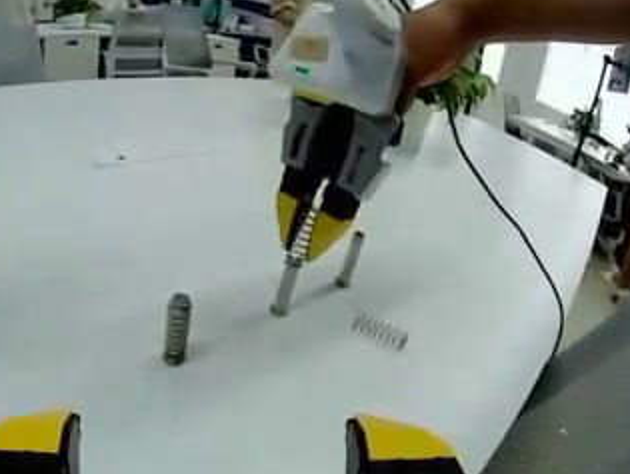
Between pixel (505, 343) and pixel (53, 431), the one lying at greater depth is pixel (505, 343).
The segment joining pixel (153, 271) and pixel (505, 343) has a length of 36.5 cm.
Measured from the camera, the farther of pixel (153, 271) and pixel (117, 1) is pixel (117, 1).
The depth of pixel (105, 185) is 48.7 cm.
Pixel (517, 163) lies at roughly 129.2 cm from the camera.
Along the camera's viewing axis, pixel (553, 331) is 45.3 cm out.
